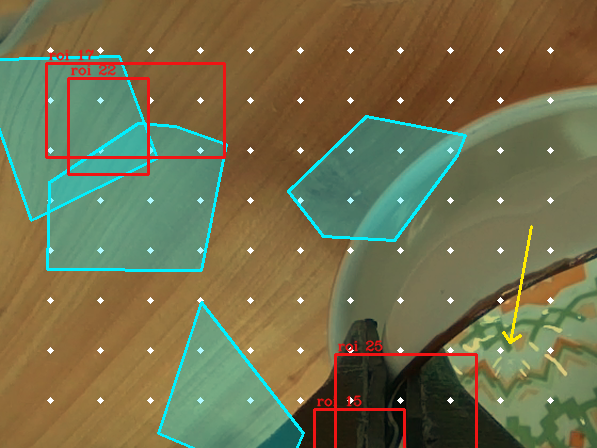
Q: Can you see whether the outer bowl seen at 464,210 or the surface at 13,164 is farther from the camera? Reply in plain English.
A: The farther one is the surface at 13,164.
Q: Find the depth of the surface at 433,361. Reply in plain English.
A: The surface at 433,361 sits about 0.113m away.
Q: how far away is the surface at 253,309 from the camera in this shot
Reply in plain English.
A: I'd estimate 0.223m.
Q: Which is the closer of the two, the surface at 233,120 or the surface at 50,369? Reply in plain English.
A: The surface at 233,120 is closer.
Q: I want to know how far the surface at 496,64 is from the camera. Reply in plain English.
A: Maybe 0.182m.
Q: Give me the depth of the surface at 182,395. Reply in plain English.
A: 0.241m from the camera.
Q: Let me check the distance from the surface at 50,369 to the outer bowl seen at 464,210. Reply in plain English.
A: The distance is about 0.165m.
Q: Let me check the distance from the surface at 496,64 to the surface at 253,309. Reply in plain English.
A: I'd say 0.105m.
